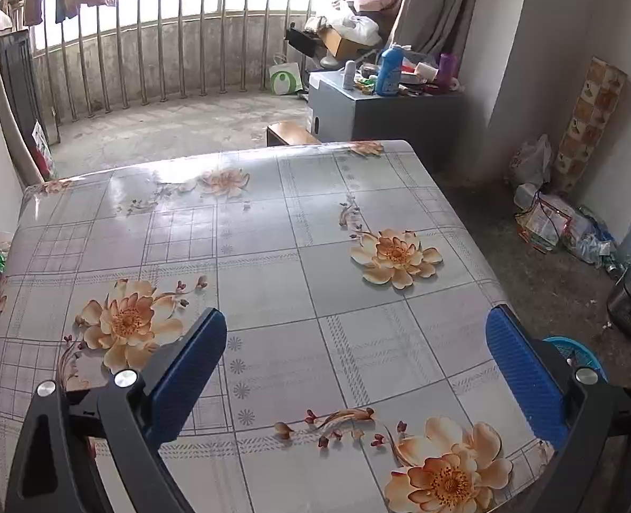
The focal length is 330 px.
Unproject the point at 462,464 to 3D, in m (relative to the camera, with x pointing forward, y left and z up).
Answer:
(0.216, -0.116, -0.182)

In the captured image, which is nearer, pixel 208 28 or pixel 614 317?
pixel 614 317

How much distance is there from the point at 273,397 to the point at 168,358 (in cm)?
20.4

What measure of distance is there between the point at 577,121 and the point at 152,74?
2567mm

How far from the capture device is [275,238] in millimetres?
400

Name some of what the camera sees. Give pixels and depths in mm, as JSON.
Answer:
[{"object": "basket", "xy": [576, 351], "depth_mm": 562}, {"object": "balcony railing", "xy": [169, 32], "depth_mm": 1629}, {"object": "table", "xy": [270, 255], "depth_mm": 382}]

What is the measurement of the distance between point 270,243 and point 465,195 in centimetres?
120.4

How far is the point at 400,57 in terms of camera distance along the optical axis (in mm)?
925

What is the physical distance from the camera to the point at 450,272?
14.71 inches

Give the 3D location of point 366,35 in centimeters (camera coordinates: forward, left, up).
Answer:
(128.5, -21.5, 104.5)

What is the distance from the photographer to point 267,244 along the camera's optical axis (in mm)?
393

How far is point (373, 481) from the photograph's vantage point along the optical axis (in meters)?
0.21

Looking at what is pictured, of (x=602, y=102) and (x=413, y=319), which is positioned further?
(x=602, y=102)

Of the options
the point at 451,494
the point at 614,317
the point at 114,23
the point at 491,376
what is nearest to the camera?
the point at 451,494

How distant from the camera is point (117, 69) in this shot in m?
1.67

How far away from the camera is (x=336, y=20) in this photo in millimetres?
1282

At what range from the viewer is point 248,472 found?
0.710ft

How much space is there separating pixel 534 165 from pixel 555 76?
0.47 meters
